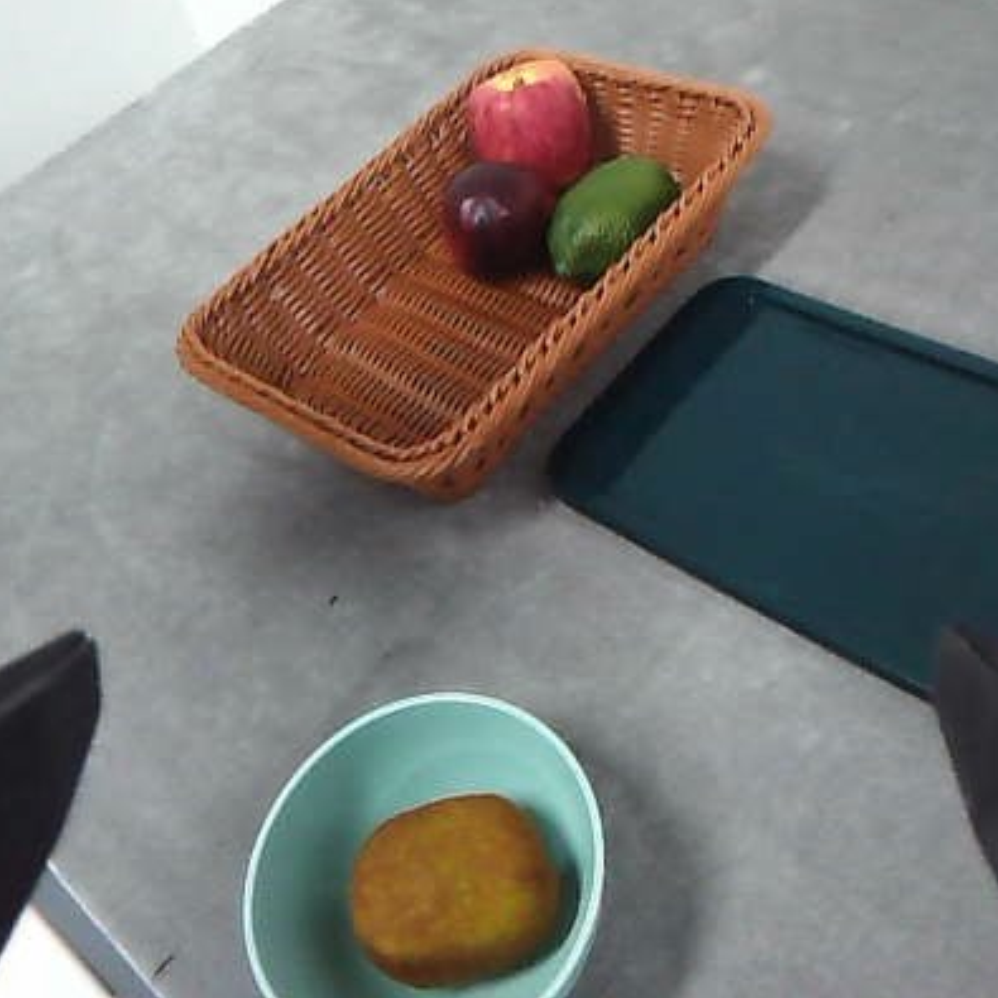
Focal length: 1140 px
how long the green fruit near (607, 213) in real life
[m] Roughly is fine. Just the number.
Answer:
0.08
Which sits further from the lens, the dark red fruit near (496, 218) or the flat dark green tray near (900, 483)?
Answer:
dark red fruit
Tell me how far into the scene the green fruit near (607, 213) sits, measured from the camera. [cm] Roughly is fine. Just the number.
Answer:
56
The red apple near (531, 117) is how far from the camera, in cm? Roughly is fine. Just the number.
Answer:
61
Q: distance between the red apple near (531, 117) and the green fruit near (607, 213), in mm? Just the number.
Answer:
87
